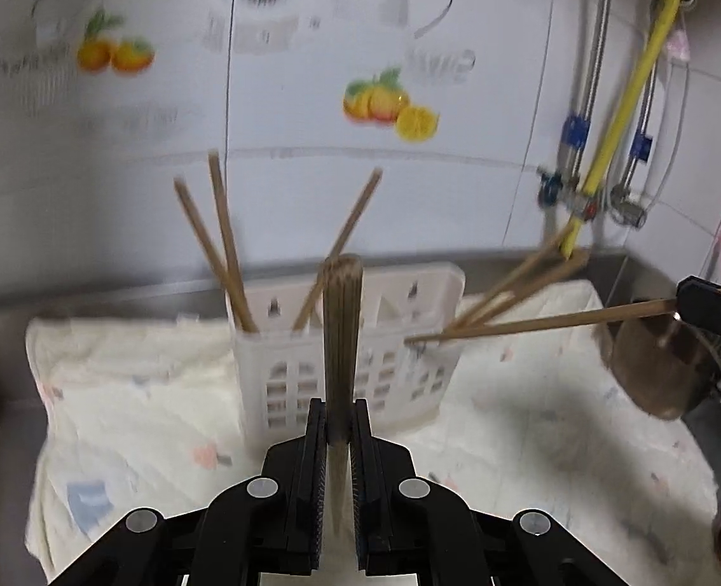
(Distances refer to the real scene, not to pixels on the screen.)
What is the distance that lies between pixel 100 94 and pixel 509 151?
41.2 centimetres

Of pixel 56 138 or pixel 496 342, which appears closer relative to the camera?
pixel 56 138

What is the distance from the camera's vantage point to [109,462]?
261 mm

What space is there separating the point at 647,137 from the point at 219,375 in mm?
615

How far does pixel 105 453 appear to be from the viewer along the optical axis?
266mm

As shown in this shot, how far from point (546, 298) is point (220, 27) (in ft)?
1.66

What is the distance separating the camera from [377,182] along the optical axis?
1.215 feet

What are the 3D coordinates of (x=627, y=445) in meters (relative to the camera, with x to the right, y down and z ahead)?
(0.318, 0.172, 0.357)

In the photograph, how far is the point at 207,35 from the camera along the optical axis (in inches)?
9.49

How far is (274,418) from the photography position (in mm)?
281

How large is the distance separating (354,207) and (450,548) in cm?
34.2

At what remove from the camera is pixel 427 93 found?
1.101ft

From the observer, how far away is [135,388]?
1.053ft

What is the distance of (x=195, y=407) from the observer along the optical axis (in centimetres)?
33.4

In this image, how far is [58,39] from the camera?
0.612 feet

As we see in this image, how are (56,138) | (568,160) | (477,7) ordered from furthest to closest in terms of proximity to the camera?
1. (568,160)
2. (477,7)
3. (56,138)

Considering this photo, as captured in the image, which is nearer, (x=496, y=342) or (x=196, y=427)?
(x=196, y=427)

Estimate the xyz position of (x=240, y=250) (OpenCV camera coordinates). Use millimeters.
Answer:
(-112, -41, 354)

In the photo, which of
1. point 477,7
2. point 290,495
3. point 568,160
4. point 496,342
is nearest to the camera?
point 290,495

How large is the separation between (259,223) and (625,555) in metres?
0.47

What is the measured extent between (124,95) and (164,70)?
3.8 cm

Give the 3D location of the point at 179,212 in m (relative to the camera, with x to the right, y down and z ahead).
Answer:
(-0.157, -0.072, 0.312)

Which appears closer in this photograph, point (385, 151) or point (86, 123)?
point (86, 123)
